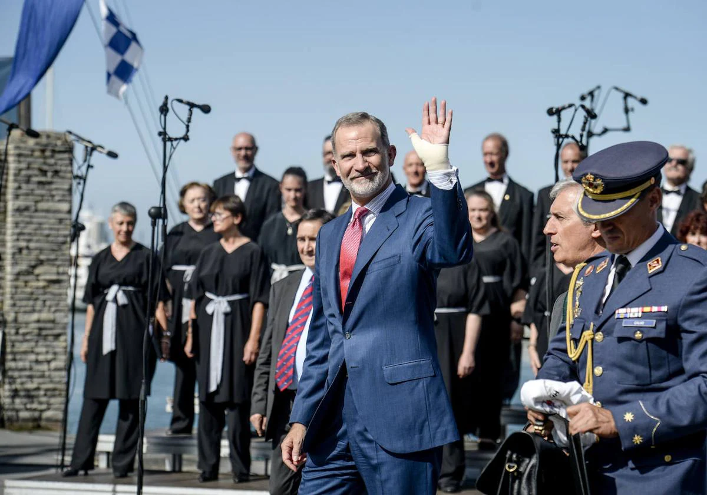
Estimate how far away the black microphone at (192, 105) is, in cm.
1257.0
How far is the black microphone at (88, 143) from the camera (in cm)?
1513.3
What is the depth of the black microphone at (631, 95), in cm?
1439.8
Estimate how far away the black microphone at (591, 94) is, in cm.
1300.8
